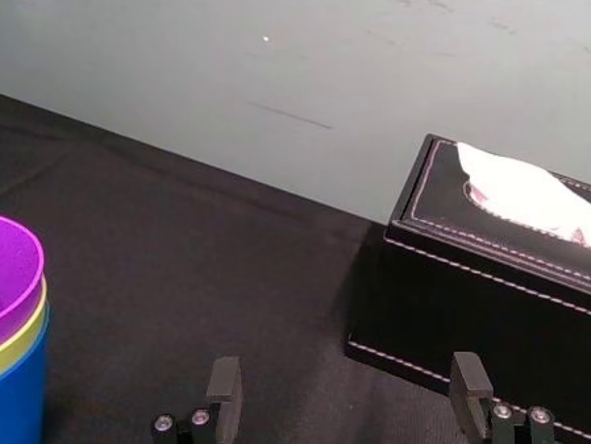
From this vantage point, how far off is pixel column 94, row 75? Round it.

Approx. 76 centimetres.

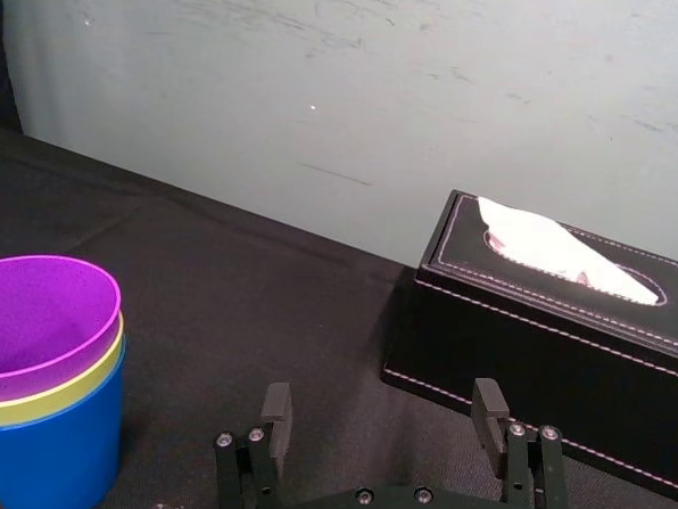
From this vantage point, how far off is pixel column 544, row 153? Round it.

Approx. 56 centimetres.

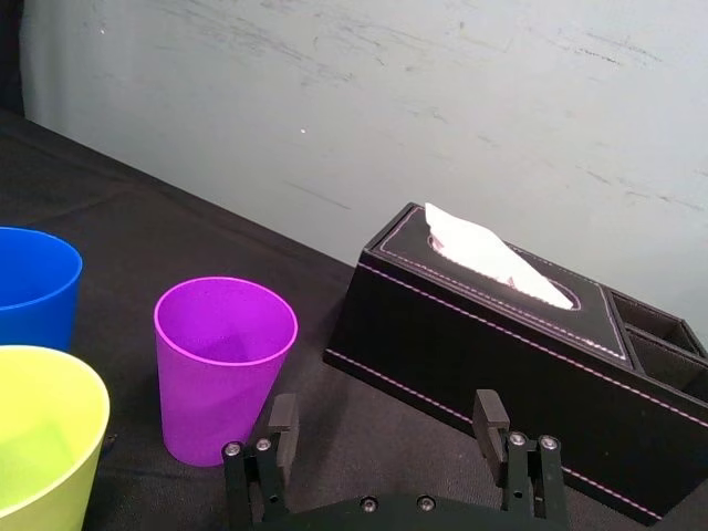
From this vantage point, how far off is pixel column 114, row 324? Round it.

Approx. 28 centimetres.

